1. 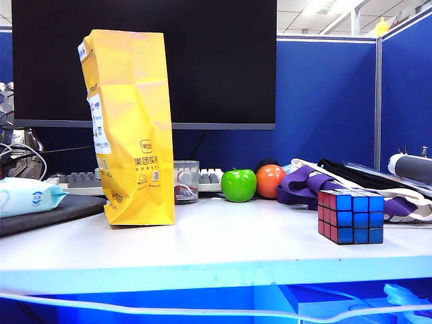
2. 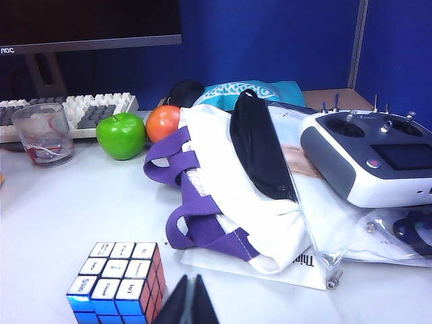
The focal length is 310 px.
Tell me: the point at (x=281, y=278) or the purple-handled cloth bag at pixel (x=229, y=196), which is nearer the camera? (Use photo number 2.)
The point at (x=281, y=278)
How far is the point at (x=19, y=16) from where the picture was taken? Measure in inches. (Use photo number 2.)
~20.2 in
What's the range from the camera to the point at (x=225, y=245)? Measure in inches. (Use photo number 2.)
~11.8 in
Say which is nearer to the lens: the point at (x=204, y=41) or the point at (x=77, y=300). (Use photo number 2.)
The point at (x=77, y=300)
